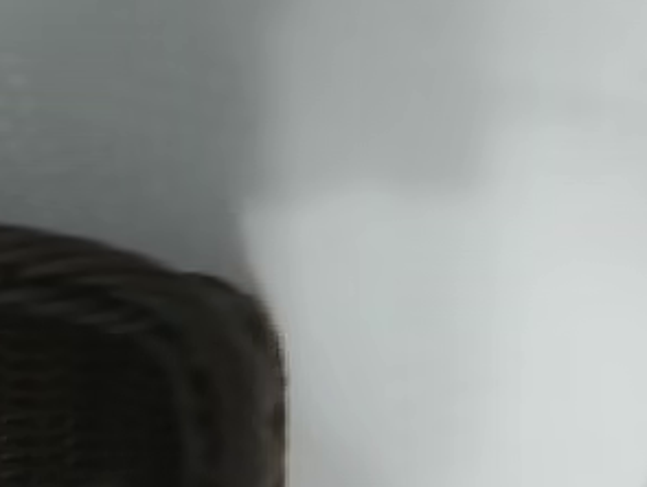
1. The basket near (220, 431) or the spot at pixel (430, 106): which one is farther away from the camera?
The spot at pixel (430, 106)
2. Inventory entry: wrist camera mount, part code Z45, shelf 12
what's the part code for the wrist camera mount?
The part code for the wrist camera mount is Z45.
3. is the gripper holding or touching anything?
No gripper fingers are clearly visible, so I can't see it holding or touching anything.
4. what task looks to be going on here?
Unclear, no obvious task in view
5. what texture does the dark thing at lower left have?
Woven-looking, with ridged bands
